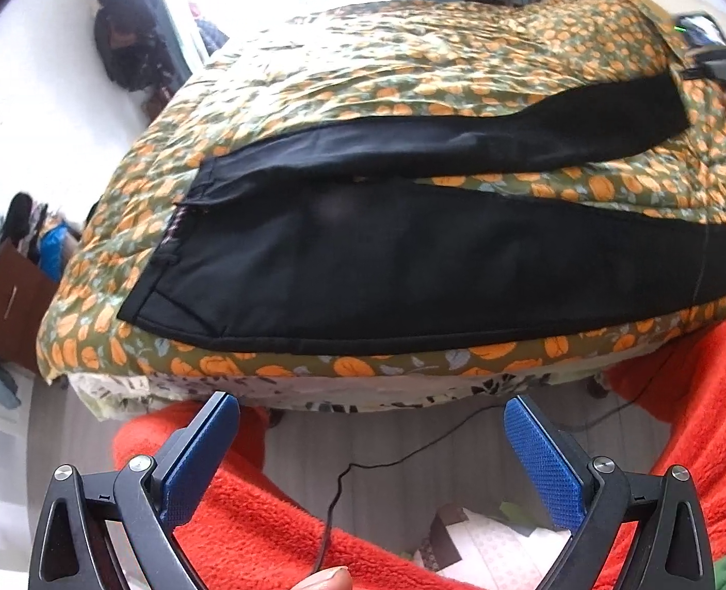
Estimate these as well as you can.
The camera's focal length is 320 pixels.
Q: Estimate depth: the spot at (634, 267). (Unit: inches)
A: About 11.0 in.
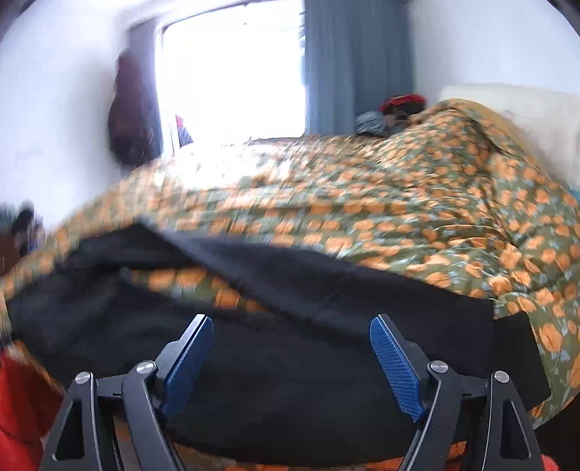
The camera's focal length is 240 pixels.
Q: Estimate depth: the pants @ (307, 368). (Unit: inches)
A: About 7.3 in.
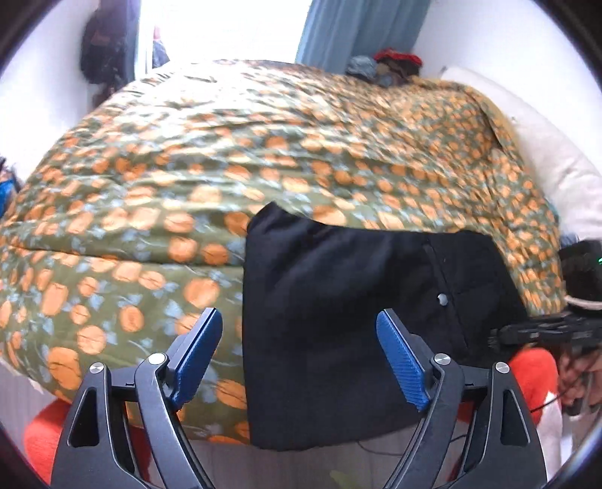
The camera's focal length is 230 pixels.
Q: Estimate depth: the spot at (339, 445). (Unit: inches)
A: About 6.2 in.
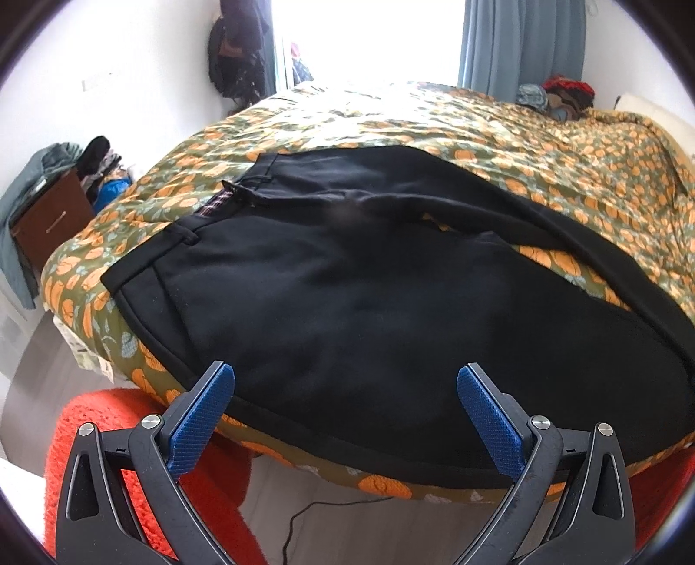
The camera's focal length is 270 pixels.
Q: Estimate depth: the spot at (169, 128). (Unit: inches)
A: About 55.6 in.
